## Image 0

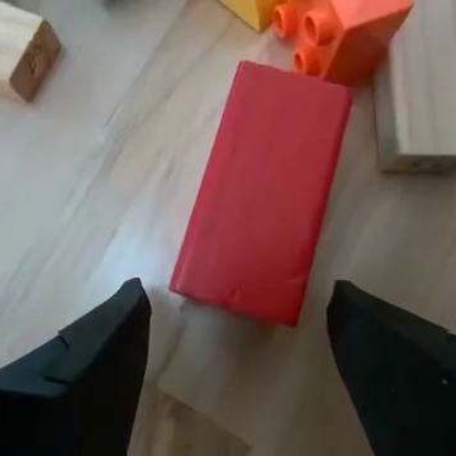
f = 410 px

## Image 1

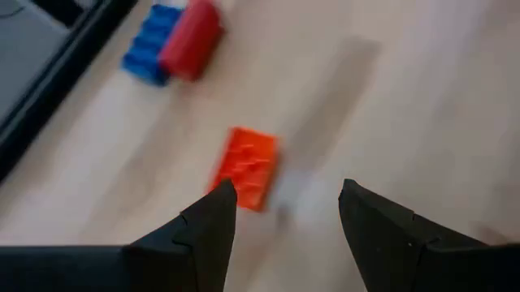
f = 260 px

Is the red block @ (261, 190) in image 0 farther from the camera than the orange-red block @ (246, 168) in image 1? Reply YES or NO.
NO

